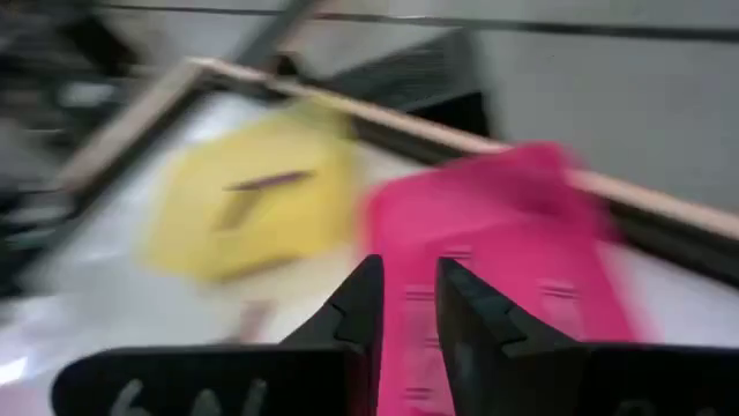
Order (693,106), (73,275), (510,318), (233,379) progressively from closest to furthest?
(233,379), (510,318), (73,275), (693,106)

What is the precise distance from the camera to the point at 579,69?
1459mm

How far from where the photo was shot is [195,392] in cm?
3.7

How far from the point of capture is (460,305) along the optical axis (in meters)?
0.077

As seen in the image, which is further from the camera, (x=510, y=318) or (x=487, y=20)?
(x=487, y=20)

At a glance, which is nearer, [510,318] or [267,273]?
[510,318]

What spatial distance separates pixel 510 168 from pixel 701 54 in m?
1.536

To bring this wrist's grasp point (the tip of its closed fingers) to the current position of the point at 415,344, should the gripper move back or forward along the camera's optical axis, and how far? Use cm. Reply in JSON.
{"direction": "forward", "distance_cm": 12.9}

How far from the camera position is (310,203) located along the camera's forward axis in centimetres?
35.6

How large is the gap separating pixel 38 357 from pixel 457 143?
18.77 inches

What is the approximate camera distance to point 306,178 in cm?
37.5

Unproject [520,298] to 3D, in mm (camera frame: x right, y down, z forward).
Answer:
(93, 56, 235)

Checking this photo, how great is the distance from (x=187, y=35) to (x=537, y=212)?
3.743 m

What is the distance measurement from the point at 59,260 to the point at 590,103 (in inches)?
60.70

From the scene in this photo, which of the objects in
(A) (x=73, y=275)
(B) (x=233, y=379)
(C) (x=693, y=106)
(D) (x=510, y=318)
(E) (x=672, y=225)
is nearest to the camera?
(B) (x=233, y=379)

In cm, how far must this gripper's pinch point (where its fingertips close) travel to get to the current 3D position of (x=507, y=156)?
15.1

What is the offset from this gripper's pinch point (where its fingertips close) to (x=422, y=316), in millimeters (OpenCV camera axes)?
(23, 52, 140)

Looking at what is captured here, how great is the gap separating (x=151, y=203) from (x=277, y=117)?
232 millimetres

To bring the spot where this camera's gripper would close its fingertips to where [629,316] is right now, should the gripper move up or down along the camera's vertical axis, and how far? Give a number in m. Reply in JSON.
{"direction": "down", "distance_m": 0.039}

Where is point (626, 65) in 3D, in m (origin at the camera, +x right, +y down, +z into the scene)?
(0.941, -0.530, 1.379)

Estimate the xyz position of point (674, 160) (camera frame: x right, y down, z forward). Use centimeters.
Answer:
(90.3, -14.5, 111.1)

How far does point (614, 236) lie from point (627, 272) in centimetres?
2.3

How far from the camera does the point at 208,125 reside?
1.690 ft

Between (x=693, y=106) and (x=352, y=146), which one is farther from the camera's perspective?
(x=693, y=106)

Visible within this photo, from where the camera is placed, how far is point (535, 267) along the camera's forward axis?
24.2cm

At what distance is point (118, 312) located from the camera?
388mm

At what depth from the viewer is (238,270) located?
34.0 centimetres
